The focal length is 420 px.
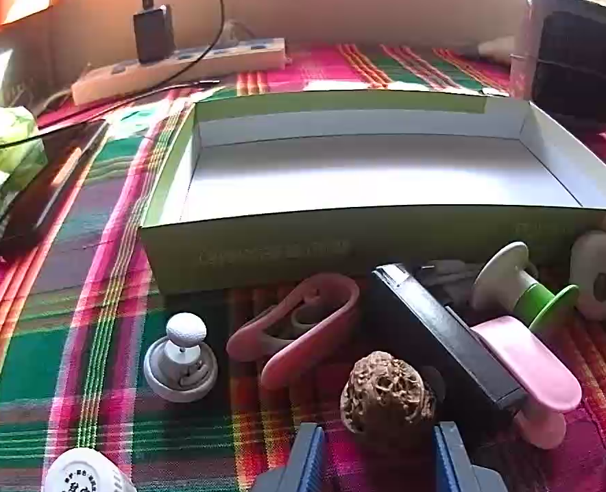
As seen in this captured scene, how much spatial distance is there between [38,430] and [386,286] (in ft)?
0.47

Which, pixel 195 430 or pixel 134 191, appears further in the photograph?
pixel 134 191

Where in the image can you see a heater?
[583, 59]

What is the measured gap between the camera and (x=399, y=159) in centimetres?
26.1

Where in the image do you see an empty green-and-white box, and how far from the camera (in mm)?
(377,244), 164 mm

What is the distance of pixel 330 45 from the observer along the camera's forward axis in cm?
55.9

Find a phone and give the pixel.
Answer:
(34, 191)

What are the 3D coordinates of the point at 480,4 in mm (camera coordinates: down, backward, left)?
(-390, -539, -246)

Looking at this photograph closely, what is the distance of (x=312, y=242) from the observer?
16.0 centimetres

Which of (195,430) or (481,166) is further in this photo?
(481,166)

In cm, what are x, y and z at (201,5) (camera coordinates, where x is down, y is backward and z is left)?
(-35.4, -53.4, 15.9)

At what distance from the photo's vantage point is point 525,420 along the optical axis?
0.358ft

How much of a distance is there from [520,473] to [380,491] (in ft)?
0.15

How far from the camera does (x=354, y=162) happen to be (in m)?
0.26

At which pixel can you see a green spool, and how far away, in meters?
(520, 286), 0.142 meters

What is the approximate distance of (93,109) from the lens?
41.6 cm

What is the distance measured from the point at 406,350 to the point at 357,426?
35 mm

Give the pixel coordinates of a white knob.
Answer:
(181, 354)

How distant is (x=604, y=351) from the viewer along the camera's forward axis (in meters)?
0.14

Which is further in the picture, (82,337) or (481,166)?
(481,166)

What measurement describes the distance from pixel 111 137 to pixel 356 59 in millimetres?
303

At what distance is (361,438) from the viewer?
110 millimetres

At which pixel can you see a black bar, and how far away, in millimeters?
(445, 334), 122 millimeters
